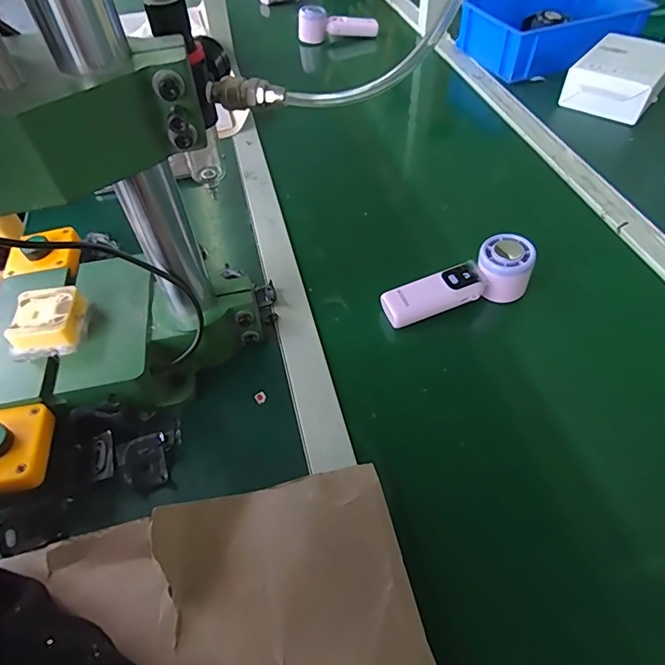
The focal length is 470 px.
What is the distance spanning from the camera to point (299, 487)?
1.250ft

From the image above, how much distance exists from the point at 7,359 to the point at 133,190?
214 mm

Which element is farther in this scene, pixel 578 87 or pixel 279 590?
pixel 578 87

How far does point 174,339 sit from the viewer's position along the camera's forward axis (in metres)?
0.44

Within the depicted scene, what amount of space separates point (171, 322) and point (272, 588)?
24.8cm

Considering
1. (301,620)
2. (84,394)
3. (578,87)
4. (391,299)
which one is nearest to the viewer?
(301,620)

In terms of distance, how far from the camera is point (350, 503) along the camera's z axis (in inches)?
14.62

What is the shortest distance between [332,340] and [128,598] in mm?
289

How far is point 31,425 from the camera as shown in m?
0.39

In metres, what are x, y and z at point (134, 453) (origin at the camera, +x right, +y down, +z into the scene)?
(-0.173, 0.106, 0.411)

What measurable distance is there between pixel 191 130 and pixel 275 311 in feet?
0.78

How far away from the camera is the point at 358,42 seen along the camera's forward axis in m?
1.00

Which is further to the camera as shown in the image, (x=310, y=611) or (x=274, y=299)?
(x=274, y=299)

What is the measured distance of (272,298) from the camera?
0.53m

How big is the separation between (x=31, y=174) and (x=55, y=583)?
293mm

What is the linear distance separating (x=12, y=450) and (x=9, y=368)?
0.08m

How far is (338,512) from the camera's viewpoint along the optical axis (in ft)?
1.21

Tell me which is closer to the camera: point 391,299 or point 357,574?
point 357,574

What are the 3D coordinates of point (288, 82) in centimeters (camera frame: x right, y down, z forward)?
(-10.0, -56.7, 106.6)

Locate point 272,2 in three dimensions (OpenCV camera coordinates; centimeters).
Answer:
(-14.8, -81.7, 116.3)

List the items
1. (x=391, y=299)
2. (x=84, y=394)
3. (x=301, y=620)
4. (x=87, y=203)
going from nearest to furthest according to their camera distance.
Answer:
(x=301, y=620) < (x=84, y=394) < (x=391, y=299) < (x=87, y=203)

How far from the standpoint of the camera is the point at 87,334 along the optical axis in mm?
432

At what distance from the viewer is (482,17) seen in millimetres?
842
